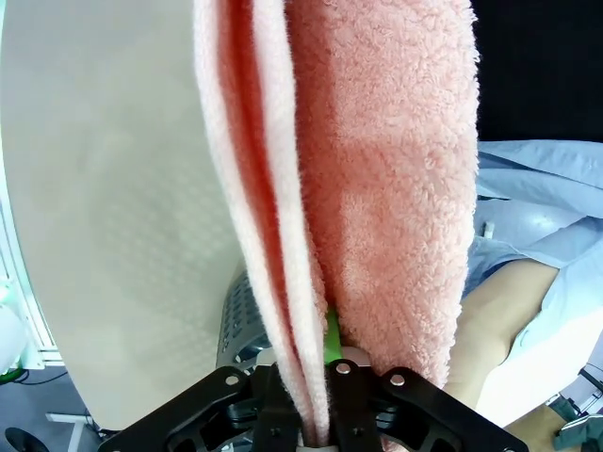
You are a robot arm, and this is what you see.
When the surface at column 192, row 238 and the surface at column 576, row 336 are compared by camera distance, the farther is the surface at column 576, row 336.
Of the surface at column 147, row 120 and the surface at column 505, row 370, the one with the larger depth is the surface at column 505, row 370.
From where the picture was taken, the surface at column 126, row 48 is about 14 in away.
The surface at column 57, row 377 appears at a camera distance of 56 in.
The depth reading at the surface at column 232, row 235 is 19 in.
